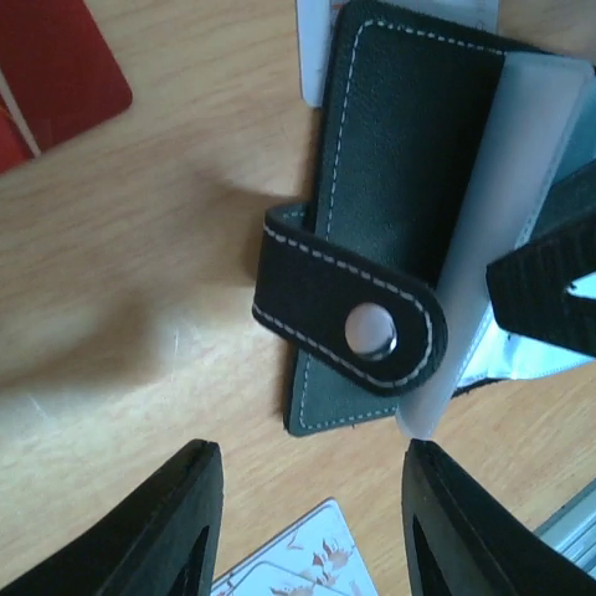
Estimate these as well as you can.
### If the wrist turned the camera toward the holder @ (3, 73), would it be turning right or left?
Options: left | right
left

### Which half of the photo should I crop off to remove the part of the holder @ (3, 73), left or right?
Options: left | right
left

